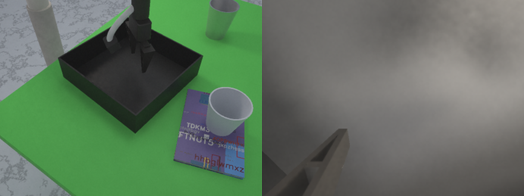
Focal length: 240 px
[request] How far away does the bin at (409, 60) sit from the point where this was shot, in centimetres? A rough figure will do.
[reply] 12
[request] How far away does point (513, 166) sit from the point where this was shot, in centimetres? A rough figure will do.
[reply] 16
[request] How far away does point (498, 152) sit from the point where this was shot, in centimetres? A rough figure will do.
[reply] 15
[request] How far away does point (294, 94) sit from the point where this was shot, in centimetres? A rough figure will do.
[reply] 14
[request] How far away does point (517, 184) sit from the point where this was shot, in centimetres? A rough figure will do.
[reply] 16
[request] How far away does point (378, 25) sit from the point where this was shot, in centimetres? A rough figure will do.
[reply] 12
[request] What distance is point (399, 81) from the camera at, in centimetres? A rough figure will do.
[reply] 13
